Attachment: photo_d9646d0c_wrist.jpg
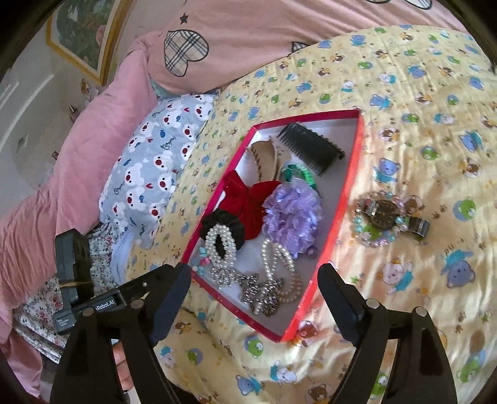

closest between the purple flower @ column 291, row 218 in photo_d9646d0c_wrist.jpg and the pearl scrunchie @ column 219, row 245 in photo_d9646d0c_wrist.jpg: purple flower
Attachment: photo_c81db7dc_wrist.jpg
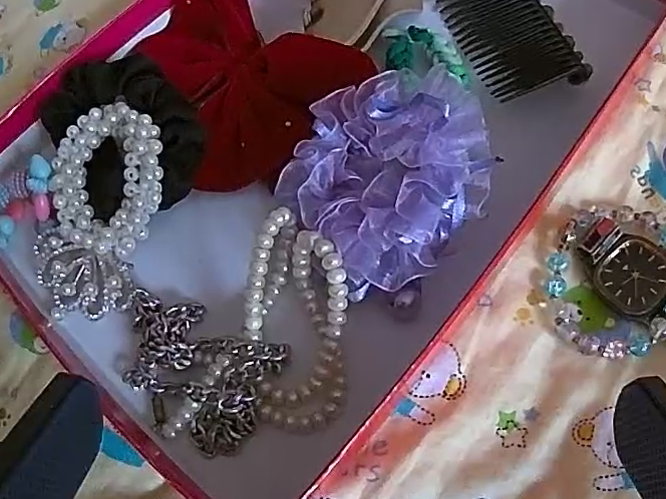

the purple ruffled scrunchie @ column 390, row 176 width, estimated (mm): 68
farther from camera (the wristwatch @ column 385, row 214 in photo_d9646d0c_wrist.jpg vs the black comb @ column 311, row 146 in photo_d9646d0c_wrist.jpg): black comb
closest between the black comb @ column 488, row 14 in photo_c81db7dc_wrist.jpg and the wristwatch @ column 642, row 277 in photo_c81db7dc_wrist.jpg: wristwatch
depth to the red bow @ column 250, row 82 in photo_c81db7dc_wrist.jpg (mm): 258
